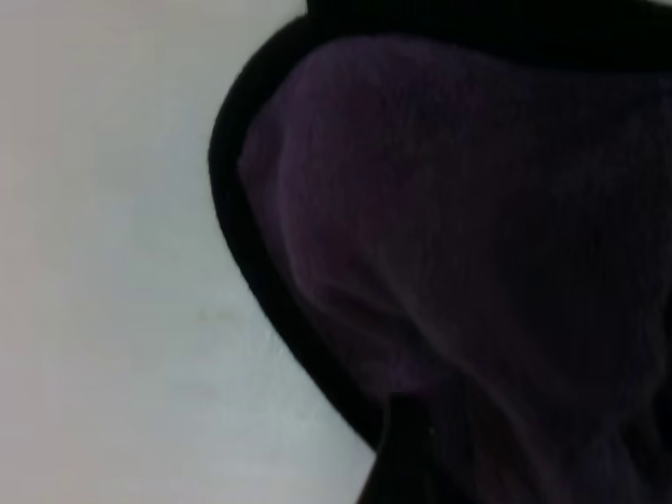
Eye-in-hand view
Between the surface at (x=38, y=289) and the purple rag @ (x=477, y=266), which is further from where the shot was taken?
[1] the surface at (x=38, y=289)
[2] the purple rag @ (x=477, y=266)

1

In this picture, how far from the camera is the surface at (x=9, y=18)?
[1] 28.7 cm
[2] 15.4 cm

2

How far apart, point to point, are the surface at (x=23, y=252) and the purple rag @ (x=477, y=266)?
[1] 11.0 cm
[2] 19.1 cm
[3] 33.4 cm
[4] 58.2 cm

1

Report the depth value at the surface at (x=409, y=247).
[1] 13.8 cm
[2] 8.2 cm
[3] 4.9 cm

1

